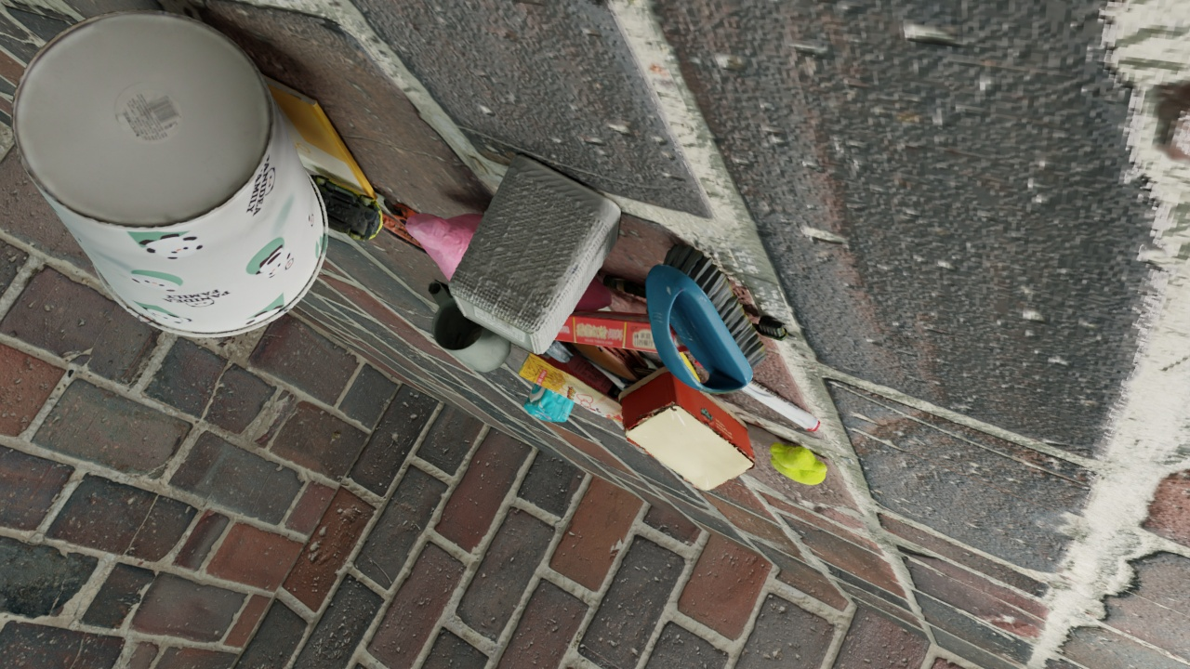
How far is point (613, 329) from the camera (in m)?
0.756
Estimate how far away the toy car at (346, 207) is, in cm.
92.6
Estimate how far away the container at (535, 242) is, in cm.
64.7
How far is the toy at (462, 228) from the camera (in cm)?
78.0
